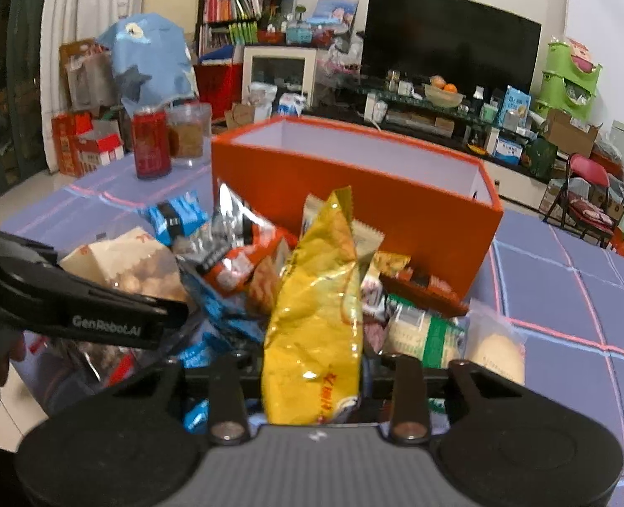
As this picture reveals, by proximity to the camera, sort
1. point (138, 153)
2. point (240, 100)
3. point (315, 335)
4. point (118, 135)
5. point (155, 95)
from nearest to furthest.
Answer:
point (315, 335), point (138, 153), point (155, 95), point (118, 135), point (240, 100)

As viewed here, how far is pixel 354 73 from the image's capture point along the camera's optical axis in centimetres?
157.3

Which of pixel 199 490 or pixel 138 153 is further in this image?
pixel 138 153

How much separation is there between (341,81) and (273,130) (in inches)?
56.80

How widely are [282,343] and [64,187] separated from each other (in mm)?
584

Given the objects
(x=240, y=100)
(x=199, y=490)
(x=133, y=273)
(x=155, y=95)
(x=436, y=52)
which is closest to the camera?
(x=199, y=490)

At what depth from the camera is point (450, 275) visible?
27.1 centimetres

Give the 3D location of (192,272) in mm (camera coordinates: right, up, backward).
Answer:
(-50, -7, -124)

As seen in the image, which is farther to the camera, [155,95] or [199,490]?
[155,95]

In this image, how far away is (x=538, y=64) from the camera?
133.7 cm

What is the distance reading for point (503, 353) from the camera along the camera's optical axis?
201 mm

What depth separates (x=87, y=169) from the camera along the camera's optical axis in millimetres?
1303

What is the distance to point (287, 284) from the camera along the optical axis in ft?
0.357

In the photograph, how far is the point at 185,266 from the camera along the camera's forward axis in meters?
0.123

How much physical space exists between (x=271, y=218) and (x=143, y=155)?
28.8 centimetres

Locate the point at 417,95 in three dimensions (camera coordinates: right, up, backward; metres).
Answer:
(0.555, 0.846, -1.439)

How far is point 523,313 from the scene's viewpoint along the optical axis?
0.271 metres

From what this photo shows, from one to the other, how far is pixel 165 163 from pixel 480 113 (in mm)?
1560

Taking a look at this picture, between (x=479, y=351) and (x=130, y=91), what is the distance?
1.515 meters

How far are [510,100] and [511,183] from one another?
44.5 cm

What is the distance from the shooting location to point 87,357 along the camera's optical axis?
0.513ft

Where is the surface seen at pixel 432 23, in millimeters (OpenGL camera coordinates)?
(661, 1306, -1300)

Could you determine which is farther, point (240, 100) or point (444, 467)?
point (240, 100)
